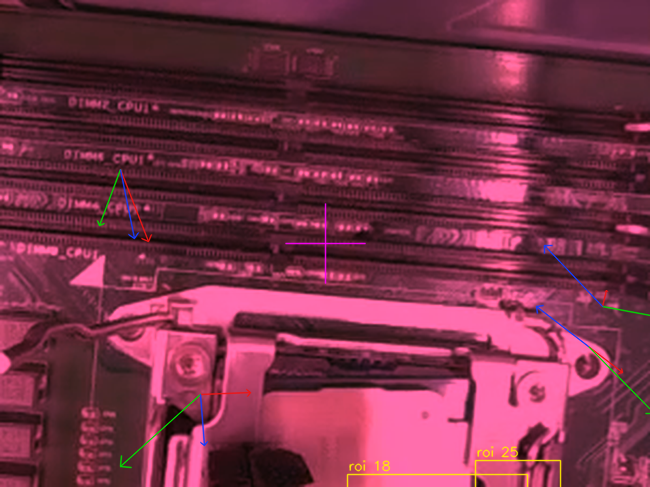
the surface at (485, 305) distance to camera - 7 inches
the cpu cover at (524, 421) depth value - 7 inches
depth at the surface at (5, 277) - 7 inches
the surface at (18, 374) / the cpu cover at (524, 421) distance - 4 inches
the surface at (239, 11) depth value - 7 inches
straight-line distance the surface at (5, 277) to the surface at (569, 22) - 5 inches
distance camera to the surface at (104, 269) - 7 inches
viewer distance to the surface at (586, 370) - 7 inches
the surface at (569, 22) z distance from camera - 6 inches
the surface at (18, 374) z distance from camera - 6 inches
